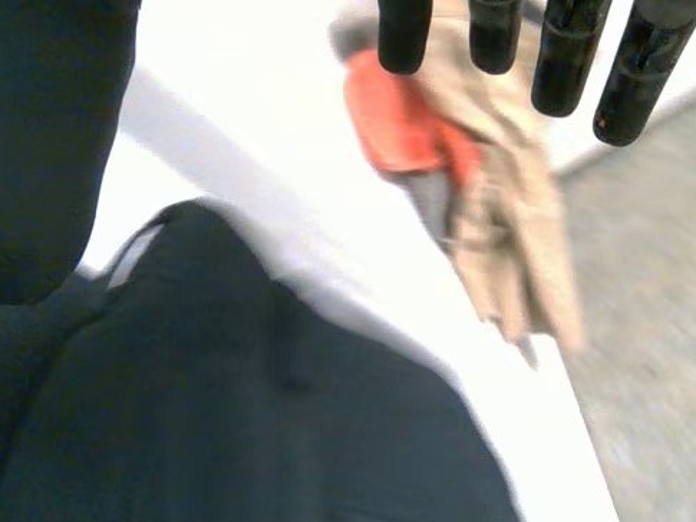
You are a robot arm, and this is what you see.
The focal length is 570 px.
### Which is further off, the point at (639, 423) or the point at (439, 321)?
The point at (639, 423).

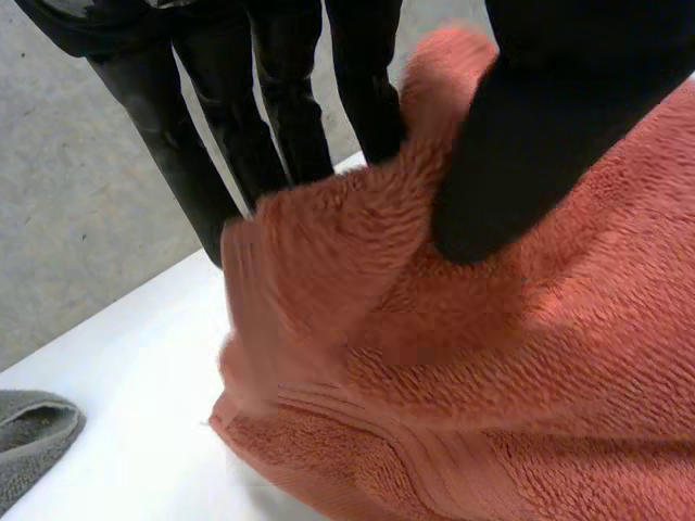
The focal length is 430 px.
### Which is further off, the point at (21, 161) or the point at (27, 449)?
The point at (21, 161).

